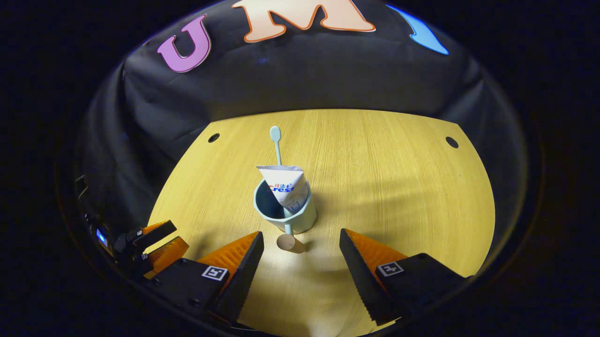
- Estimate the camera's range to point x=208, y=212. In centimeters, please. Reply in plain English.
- Looking through the camera, point x=208, y=212 is about 27.5 centimeters away.
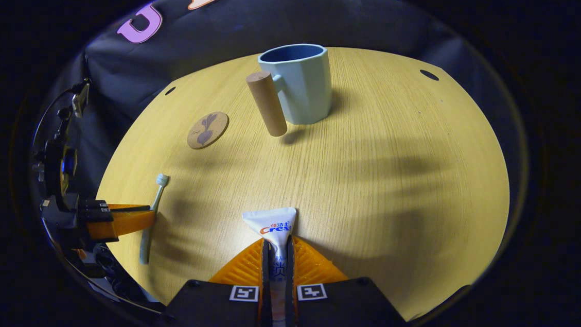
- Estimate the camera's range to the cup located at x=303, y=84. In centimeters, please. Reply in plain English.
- Looking through the camera, the cup located at x=303, y=84 is about 15.4 centimeters away.
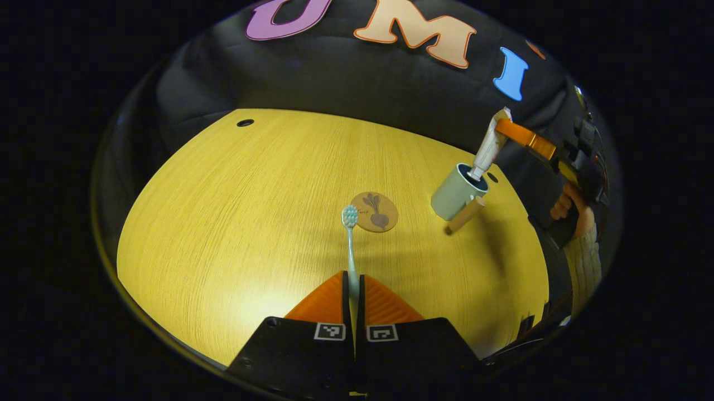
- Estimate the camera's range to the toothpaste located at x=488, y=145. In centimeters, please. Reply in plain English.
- Looking through the camera, the toothpaste located at x=488, y=145 is about 19.0 centimeters away.
